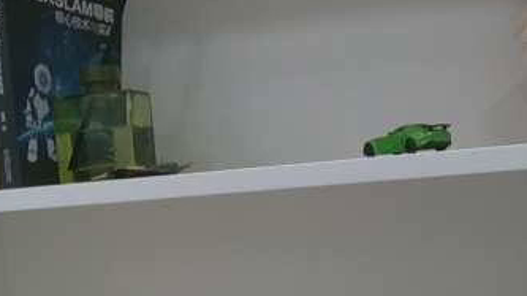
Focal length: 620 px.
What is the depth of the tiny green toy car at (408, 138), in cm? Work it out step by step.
True size ~ 7.4 cm
Edges: (365, 142), (452, 135)
Size in the image = sqrt((452 - 365)**2 + (142 - 135)**2) = 87 px
Depth = focal length * true size / size in the image = 620 * 7.4 / 87 = 52.7 cm
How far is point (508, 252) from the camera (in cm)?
67.2
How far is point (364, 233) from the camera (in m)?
0.701
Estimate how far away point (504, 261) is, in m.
0.674
